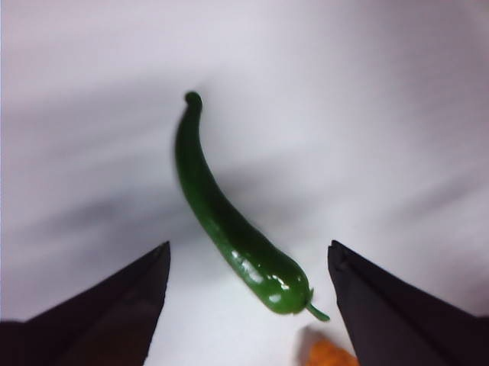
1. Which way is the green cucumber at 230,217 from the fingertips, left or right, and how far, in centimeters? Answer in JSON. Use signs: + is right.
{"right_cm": -1.2}
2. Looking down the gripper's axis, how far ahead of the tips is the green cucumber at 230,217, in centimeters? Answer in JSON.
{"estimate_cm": 7.9}
